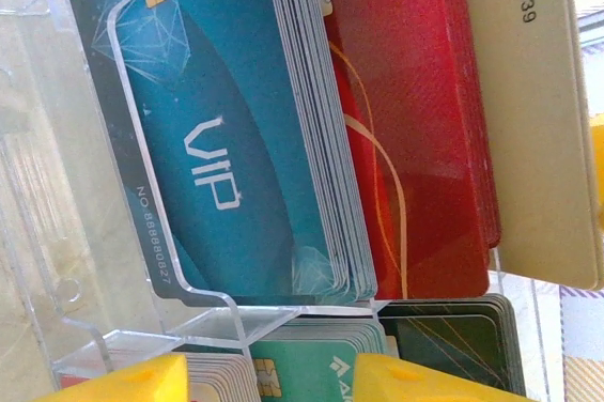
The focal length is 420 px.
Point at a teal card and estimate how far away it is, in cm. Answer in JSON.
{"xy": [312, 398], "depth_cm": 10.3}
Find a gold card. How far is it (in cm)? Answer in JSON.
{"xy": [536, 120], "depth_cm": 9.0}
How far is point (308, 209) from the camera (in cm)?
8.9
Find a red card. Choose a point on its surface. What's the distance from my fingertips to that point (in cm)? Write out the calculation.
Where the fingertips would meet: at (271, 376), depth ~ 9.3 cm
Red card: at (413, 120), depth ~ 9.0 cm
Ahead = object depth - fingertip depth = 9.0 - 9.3 = -0.3 cm
Right of the fingertips ~ 3.1 cm
Down from the fingertips ~ -5.6 cm
Distance = sqrt(ahead**2 + right**2 + down**2) = sqrt((-0.3)**2 + 3.1**2 + (-5.6)**2) = 6.4 cm
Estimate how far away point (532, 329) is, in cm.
45.9
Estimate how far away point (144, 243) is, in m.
0.113
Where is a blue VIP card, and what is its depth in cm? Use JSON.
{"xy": [220, 172], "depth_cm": 9.6}
